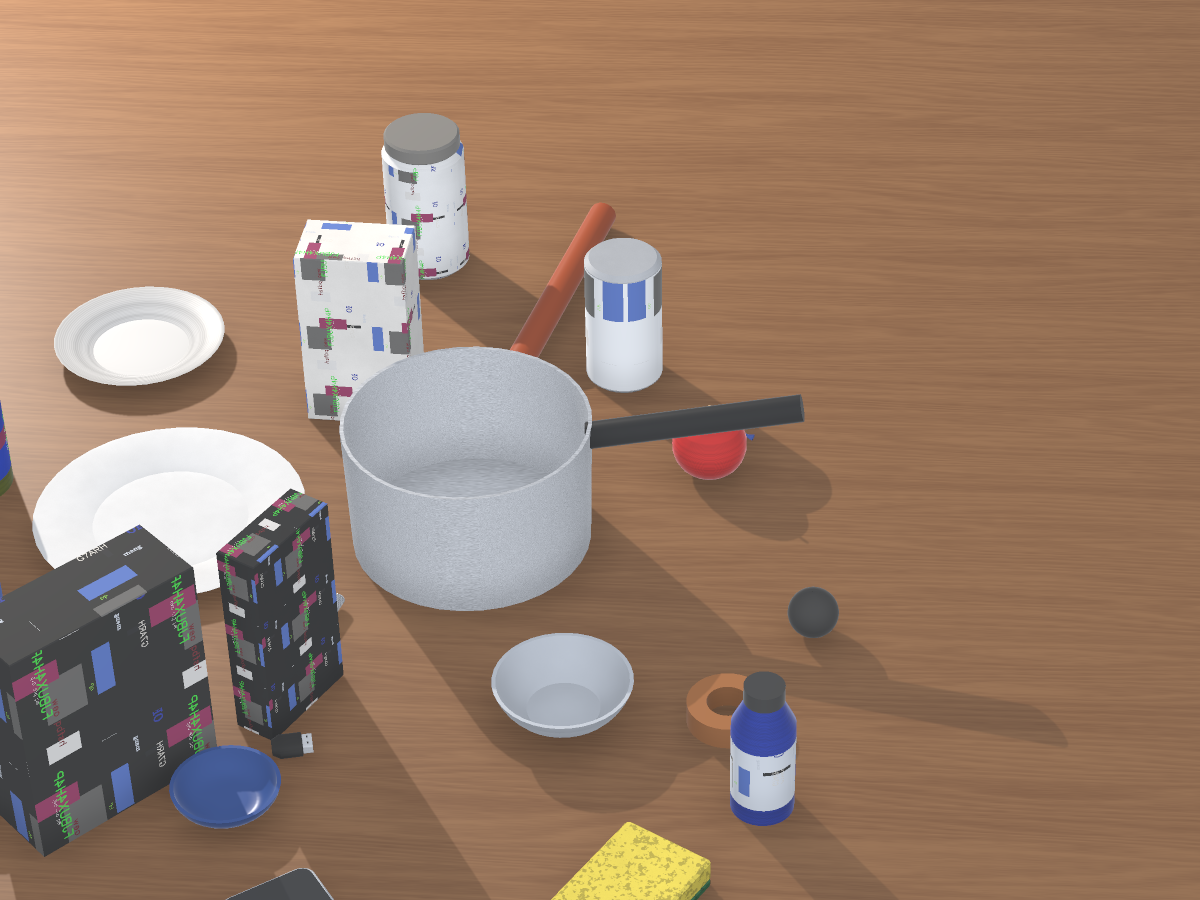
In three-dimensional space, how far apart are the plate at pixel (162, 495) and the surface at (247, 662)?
0.31 metres
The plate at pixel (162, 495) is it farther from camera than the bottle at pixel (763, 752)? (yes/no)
Yes
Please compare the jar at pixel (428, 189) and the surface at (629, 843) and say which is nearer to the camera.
The surface at (629, 843)
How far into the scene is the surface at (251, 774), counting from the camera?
2.20 metres
